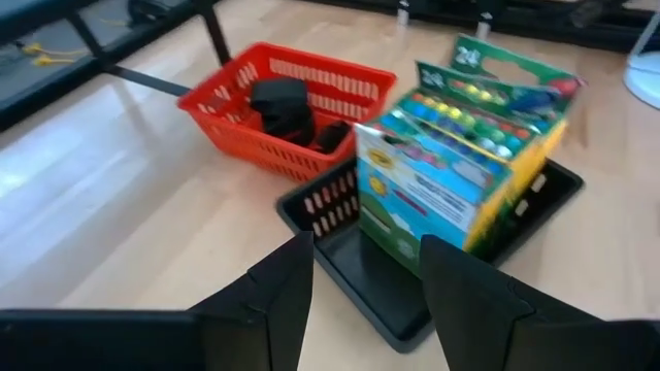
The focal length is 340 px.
For this frame, decide whether the end effector is aligned with the black plastic basket at (x=370, y=263) to within 0.042m. (Y/N)
Answer:
N.
